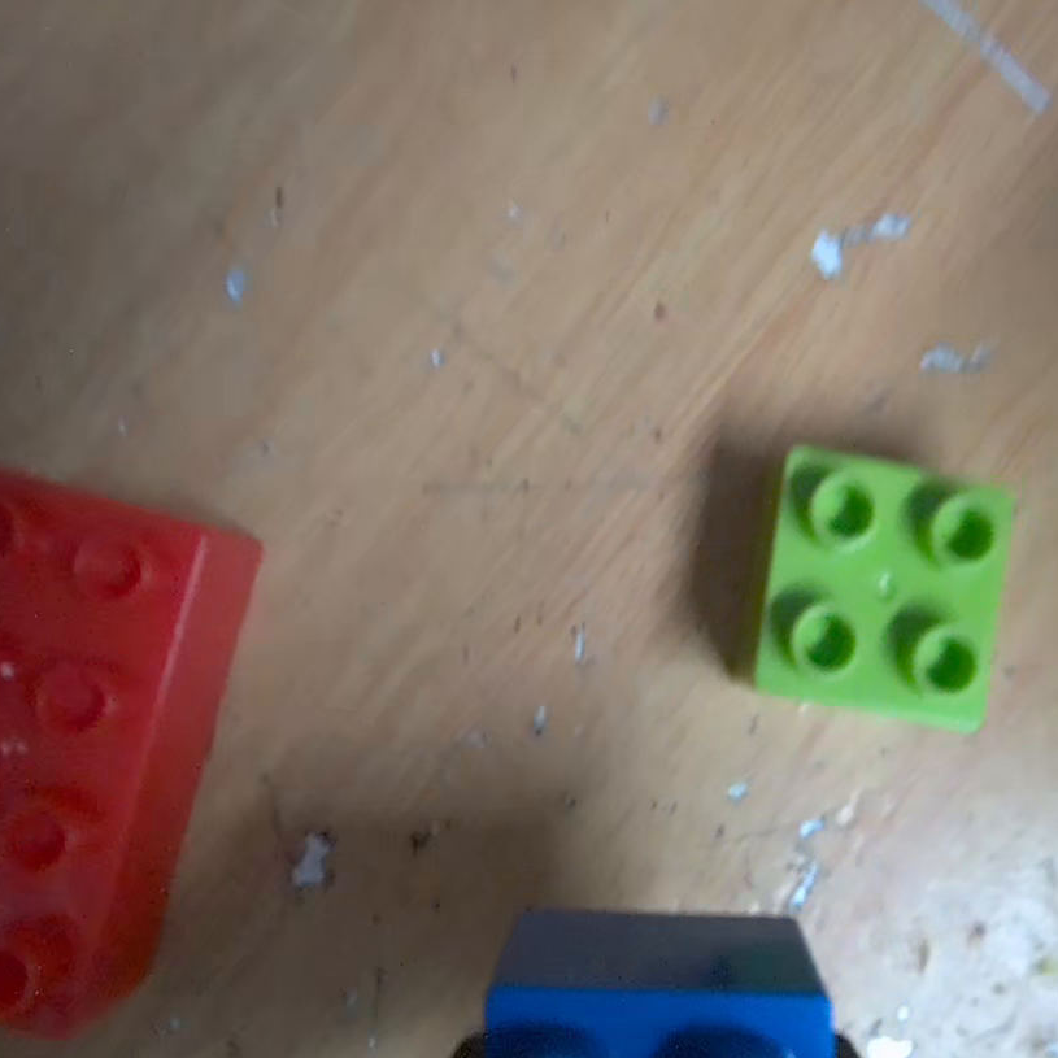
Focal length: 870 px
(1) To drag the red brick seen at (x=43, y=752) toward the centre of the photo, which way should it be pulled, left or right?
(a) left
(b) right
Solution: (b)
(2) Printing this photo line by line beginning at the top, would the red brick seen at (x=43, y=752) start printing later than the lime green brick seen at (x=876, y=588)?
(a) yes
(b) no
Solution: (a)
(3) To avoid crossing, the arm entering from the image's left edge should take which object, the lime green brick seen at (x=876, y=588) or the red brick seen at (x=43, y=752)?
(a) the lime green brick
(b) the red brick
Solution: (b)
